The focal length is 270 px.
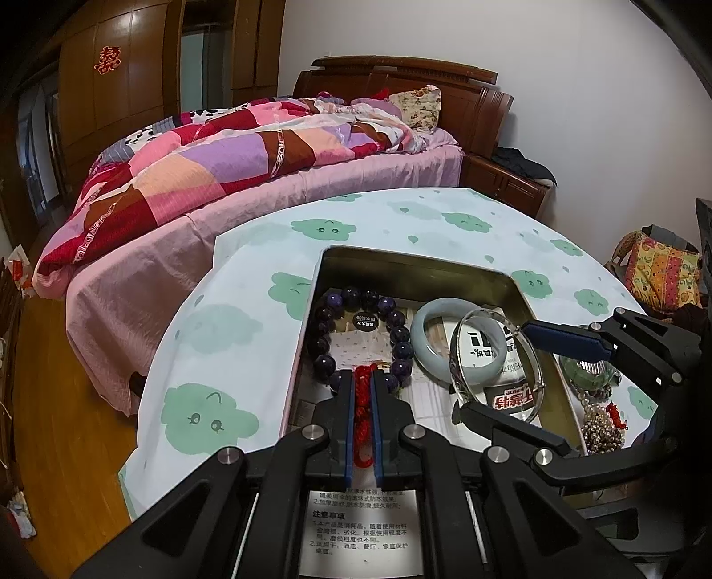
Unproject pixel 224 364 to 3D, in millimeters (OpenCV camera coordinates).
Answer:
(-83, 36, 152)

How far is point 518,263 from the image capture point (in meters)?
0.281

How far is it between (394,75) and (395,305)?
2146mm

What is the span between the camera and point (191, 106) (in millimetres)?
2322

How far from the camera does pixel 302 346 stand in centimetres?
12.3

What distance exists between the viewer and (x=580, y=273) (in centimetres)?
28.7

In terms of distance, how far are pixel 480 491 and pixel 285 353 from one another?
0.135 metres

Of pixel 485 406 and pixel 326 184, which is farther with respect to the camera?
pixel 326 184

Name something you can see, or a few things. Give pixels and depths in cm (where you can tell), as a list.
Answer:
- cloud-print tablecloth (267, 250): 23.8 cm
- dark purple bead bracelet (363, 332)
- bed (249, 147): 66.5 cm
- metal tin (414, 267): 19.4 cm

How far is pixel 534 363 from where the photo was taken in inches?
5.56

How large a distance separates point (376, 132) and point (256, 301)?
1193mm

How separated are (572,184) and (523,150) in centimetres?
39.5

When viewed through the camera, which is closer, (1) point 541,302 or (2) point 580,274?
(1) point 541,302

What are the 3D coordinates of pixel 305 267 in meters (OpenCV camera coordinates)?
(-0.045, -0.033, 0.226)

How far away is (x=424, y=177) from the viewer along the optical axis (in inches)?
46.81

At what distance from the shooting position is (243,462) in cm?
6.3

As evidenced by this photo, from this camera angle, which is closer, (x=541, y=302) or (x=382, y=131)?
(x=541, y=302)

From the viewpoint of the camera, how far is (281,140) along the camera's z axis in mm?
748
